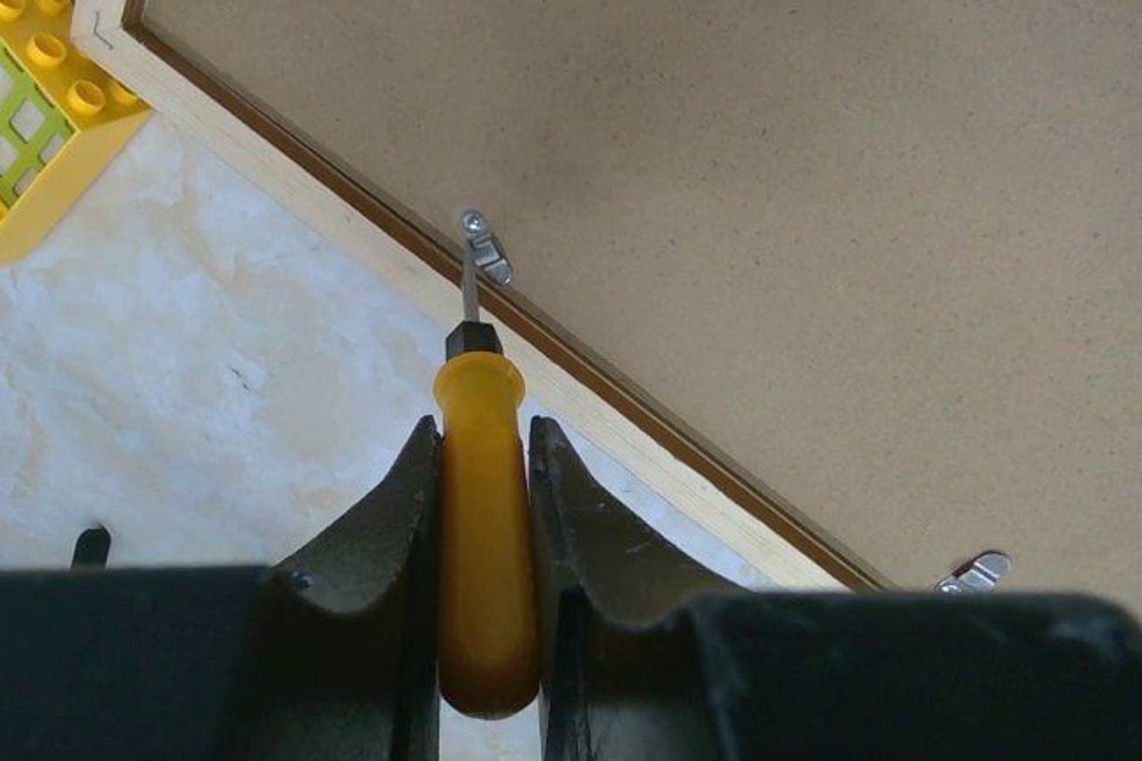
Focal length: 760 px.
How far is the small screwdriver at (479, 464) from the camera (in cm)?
12.2
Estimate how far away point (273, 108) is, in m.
0.227
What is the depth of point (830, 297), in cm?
19.1
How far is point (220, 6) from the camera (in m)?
0.217
